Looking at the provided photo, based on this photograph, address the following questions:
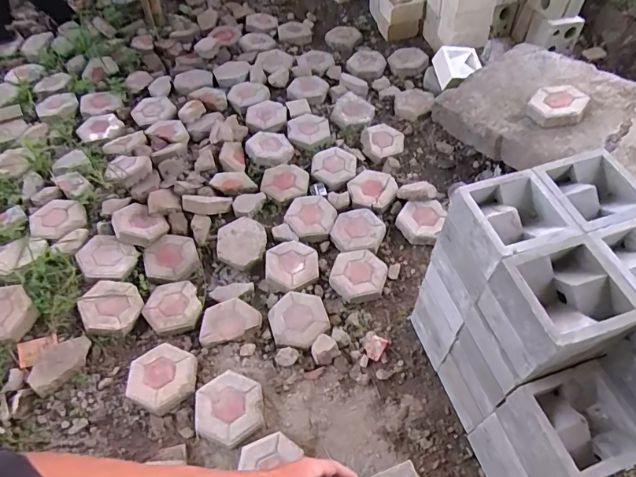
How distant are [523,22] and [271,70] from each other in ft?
4.630

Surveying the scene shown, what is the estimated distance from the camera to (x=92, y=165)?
1.824 m

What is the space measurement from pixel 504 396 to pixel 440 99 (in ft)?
4.538

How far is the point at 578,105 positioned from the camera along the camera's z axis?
1.663 metres

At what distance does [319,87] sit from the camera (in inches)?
88.26

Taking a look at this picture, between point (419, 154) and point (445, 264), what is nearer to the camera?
point (445, 264)

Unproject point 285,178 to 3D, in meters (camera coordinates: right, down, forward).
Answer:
(-0.138, -0.254, 1.867)

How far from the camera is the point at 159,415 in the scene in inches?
52.52

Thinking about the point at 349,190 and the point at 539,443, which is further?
the point at 349,190

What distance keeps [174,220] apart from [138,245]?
0.563ft

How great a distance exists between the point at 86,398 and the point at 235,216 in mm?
816

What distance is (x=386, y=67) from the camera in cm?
229.0

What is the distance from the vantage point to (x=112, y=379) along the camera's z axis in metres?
1.392

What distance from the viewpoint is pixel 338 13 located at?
265.3cm

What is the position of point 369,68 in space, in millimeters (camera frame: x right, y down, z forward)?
(272, -897, 2336)

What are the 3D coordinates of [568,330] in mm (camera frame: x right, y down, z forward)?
(458, 168, 808)

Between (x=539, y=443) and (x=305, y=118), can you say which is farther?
(x=305, y=118)

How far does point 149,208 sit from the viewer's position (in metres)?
1.740

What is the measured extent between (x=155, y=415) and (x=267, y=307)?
49.5cm

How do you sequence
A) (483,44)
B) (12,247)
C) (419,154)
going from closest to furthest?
(12,247) < (419,154) < (483,44)

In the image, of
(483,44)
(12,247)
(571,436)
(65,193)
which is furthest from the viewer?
(483,44)

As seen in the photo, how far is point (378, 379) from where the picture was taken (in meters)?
1.448

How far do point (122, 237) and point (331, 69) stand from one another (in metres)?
1.394
